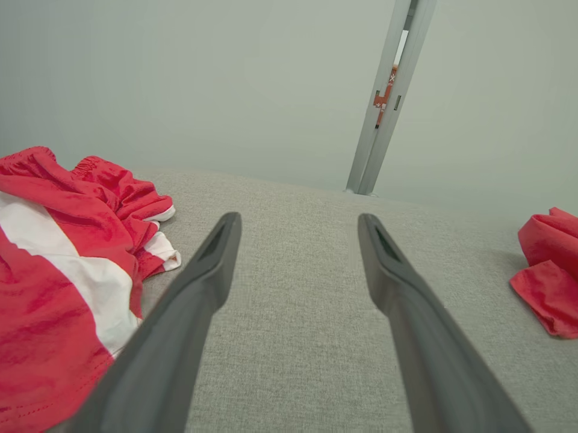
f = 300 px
<question>Depth to pixel (x=78, y=239), please. Use cm. Leave out the unit.</question>
<answer>26</answer>
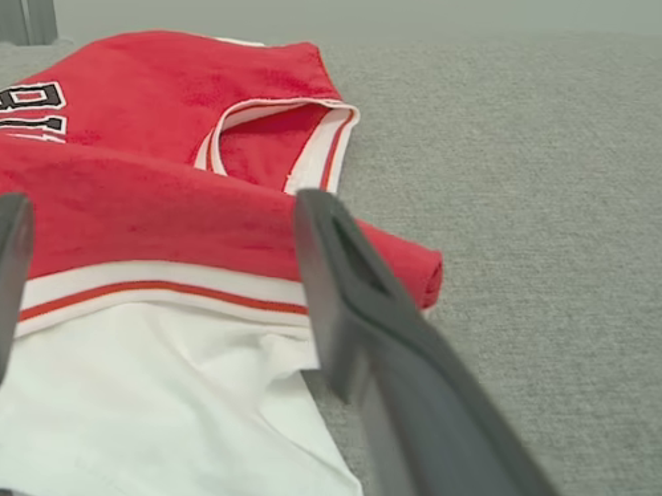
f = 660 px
<question>Depth to pixel (x=234, y=364), please. Use cm. Leave out the unit.</question>
<answer>22</answer>
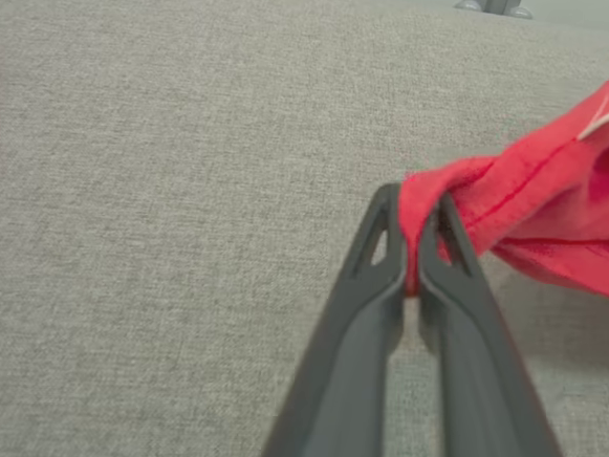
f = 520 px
<question>Depth to pixel (x=115, y=329), please. Use cm. Leave out the unit.</question>
<answer>17</answer>
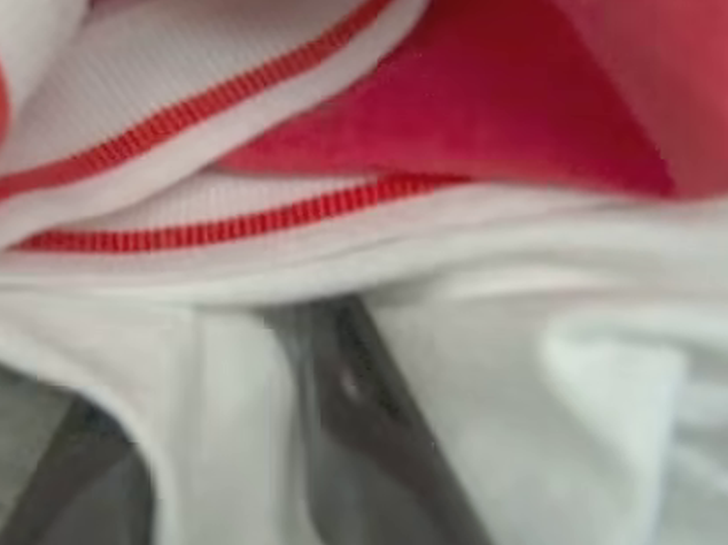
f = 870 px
<question>Depth to pixel (x=615, y=276), please. Use cm. Leave out the unit.</question>
<answer>9</answer>
